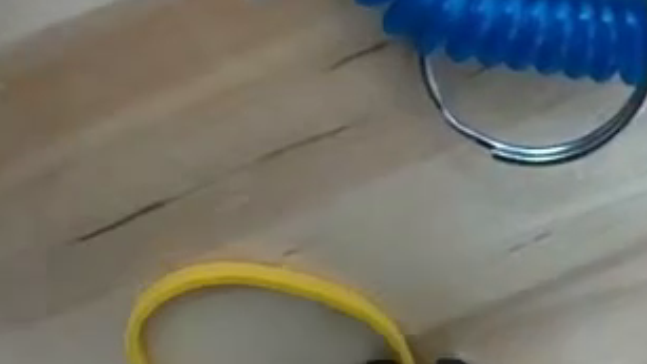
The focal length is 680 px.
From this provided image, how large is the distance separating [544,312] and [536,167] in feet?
0.11

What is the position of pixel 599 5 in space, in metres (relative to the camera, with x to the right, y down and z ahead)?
(0.029, -0.019, 0.074)

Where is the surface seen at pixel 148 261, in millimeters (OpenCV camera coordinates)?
(-24, 11, 94)

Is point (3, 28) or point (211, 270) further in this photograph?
point (211, 270)

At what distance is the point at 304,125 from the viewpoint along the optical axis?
85mm

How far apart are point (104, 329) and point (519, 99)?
6.7 centimetres

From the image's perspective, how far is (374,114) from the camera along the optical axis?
0.278 ft

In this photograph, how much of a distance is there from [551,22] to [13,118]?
6.1 cm

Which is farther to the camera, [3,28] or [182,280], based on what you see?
[182,280]

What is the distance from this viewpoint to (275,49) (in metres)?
0.08

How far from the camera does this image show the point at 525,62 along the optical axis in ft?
0.25

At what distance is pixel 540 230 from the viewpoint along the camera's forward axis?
0.10 metres

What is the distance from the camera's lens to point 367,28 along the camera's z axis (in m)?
0.08

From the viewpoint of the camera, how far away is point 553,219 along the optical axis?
9.7cm

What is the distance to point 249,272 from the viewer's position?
0.10 m

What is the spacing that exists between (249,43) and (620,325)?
0.256ft

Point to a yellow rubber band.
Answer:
(228, 293)
